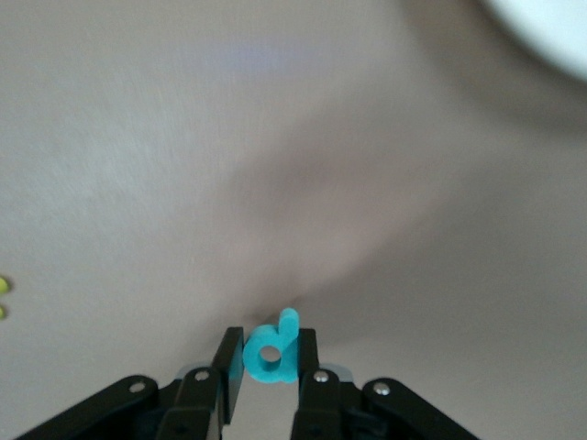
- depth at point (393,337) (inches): 6.9
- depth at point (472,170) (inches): 6.4
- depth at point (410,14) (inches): 5.9
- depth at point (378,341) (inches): 7.0
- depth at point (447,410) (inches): 7.3
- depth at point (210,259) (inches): 6.6
